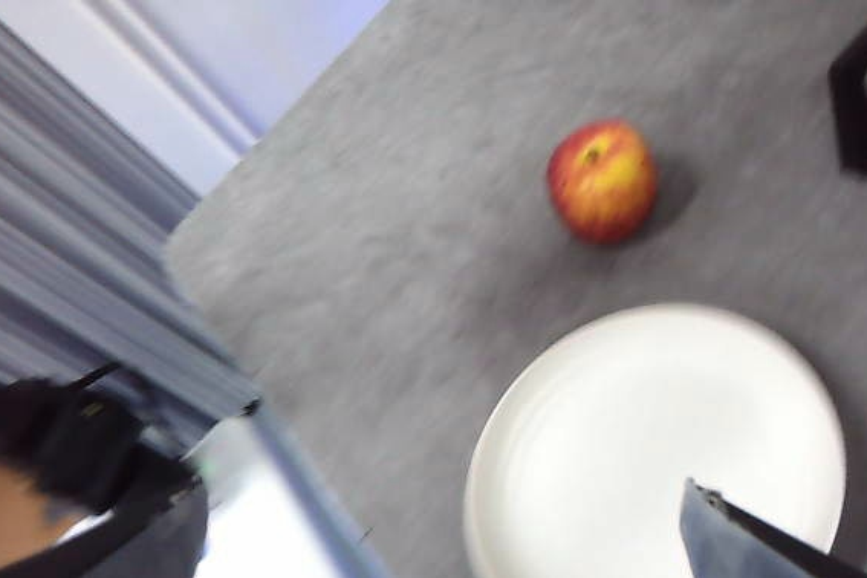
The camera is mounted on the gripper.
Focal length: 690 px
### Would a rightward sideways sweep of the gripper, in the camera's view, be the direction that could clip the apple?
yes

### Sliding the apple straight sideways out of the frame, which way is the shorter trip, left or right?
right

